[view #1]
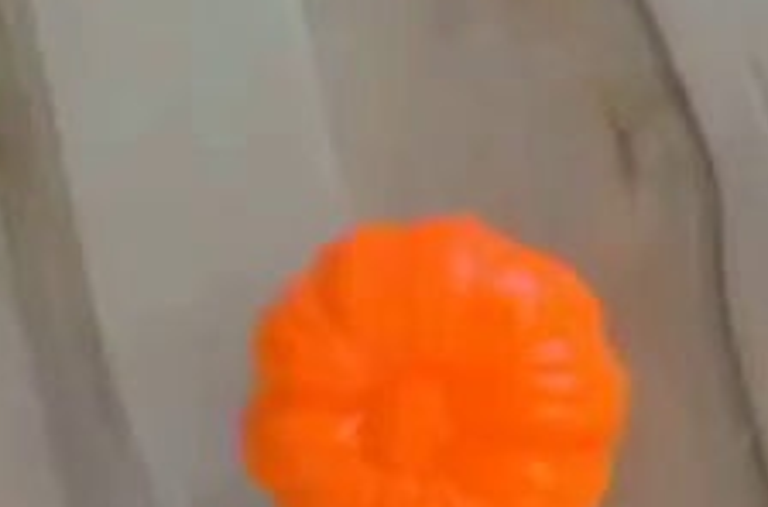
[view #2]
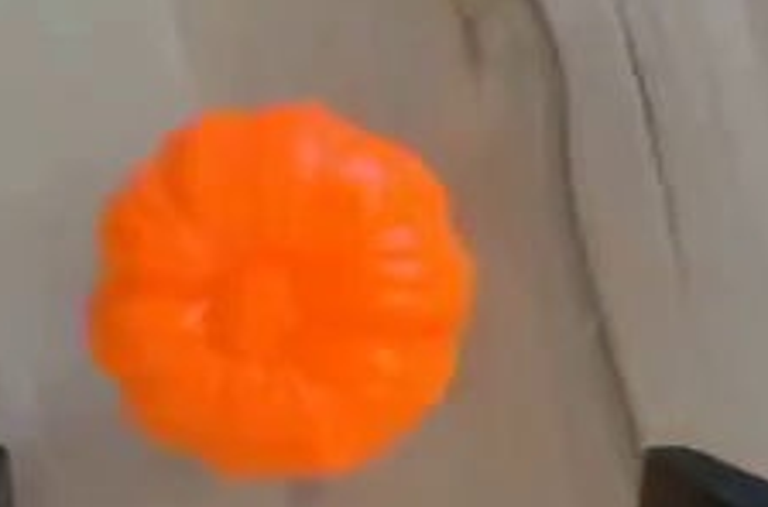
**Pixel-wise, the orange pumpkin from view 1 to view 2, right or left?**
left

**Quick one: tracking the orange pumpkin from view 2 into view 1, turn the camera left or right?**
right

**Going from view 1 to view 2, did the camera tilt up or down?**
down

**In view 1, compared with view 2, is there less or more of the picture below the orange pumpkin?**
less

